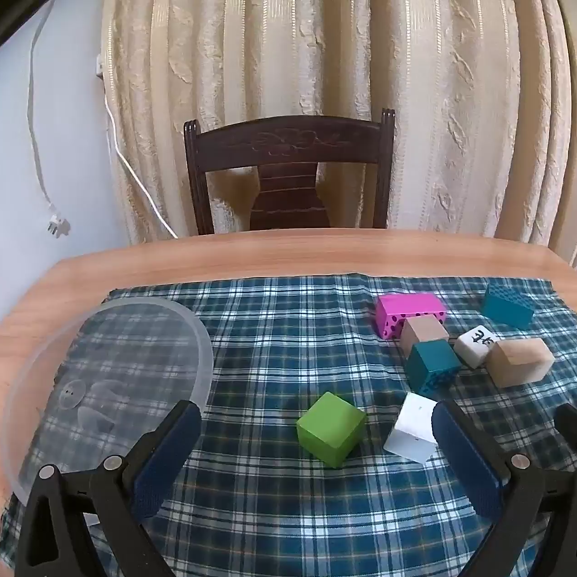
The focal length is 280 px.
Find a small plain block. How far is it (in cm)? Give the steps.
Pixel: (421, 332)
Edge pixels: (399, 340), (440, 322)
Size in the image = √((440 − 399)² + (340 − 322)²) = 45 px
Physical size ≈ 3.7 cm
Depth = focal length × physical size ÷ size in the image = 280 × 3.7 ÷ 45 = 23.0 cm
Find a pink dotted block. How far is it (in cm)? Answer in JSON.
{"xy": [408, 312], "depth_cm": 22.9}
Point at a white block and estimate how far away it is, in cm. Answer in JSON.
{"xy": [412, 426], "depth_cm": 14.5}
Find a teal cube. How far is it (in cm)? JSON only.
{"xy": [433, 367], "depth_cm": 18.1}
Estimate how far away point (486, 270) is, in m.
0.358
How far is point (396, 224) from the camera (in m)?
0.550
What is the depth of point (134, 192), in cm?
57.5
